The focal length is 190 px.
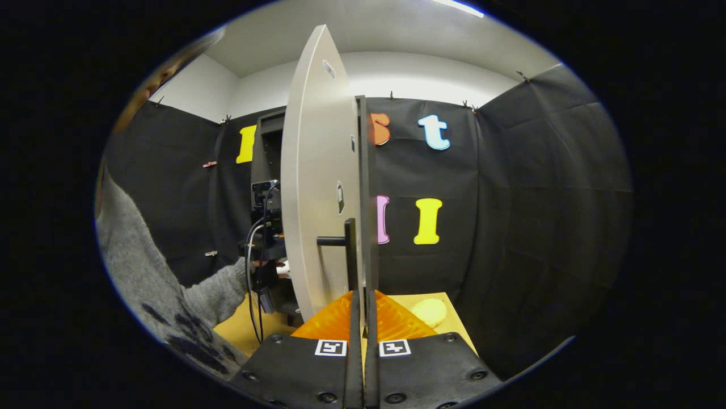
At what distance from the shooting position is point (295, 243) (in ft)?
0.365

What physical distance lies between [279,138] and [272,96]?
30.81 inches

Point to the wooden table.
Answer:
[454, 323]

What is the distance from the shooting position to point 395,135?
0.964 meters

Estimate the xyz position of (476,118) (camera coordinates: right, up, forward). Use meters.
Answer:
(0.749, 0.687, 0.913)

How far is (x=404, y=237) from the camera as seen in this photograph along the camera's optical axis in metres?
0.989

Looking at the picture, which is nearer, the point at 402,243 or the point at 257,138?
the point at 257,138

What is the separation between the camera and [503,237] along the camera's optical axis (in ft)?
2.406

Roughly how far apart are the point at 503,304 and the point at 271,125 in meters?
1.372

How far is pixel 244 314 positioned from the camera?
59.1 centimetres

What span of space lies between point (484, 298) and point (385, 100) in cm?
149.3

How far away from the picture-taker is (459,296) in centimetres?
99.1

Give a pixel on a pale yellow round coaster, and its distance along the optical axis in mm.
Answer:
(429,311), 555 mm

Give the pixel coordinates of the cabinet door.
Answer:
[312,187]

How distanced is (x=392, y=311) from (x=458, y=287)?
3.932 ft

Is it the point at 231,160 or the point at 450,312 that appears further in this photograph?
the point at 231,160

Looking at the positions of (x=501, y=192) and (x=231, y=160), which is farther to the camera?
(x=231, y=160)

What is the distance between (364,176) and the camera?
1.389 ft

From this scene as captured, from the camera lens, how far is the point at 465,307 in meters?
0.904

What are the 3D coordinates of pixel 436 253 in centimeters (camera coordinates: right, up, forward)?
(42.3, -29.8, 98.6)
